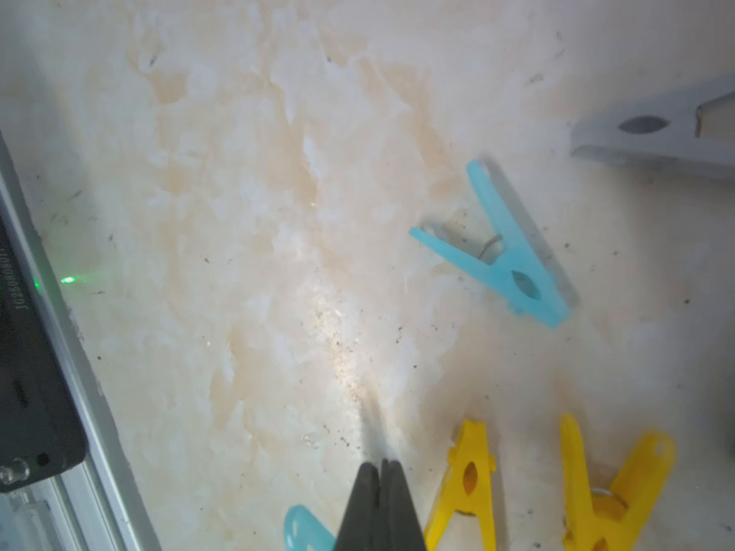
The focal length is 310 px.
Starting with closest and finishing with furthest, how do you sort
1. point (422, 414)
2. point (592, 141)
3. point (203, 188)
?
point (592, 141)
point (422, 414)
point (203, 188)

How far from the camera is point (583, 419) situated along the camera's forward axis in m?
0.103

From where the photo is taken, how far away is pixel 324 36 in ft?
0.410

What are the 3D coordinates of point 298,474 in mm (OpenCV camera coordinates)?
(-31, 85, 140)

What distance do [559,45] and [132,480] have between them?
27.0 centimetres

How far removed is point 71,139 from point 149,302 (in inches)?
3.51

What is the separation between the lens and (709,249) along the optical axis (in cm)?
9.1

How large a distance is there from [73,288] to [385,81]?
19.2 centimetres

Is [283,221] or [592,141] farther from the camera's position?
[283,221]

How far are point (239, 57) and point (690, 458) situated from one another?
0.218 metres

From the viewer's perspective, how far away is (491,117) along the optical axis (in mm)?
108

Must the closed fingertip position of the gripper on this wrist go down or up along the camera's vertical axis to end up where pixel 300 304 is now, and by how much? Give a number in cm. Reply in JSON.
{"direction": "up", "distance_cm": 4.3}

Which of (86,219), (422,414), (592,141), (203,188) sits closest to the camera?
(592,141)

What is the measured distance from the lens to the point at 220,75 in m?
0.140

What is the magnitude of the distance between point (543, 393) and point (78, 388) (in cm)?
23.1

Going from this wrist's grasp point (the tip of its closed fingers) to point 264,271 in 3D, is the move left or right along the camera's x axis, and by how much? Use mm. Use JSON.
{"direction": "left", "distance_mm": 50}

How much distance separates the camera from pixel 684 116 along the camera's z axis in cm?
9.1

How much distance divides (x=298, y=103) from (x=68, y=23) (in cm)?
13.4

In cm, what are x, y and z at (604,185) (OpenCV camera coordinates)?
(7.7, -2.7, 9.8)

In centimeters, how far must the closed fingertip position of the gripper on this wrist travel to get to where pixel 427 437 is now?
3.4

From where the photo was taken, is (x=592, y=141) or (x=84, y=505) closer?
(x=592, y=141)

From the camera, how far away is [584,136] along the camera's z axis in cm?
9.9

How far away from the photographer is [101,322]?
171 mm

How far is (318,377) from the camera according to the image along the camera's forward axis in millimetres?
134

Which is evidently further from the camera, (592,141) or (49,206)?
(49,206)

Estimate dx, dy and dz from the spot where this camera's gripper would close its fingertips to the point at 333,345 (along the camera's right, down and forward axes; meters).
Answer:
(-0.019, -0.027, 0.038)

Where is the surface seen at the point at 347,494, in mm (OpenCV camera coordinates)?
(-9, 90, 133)
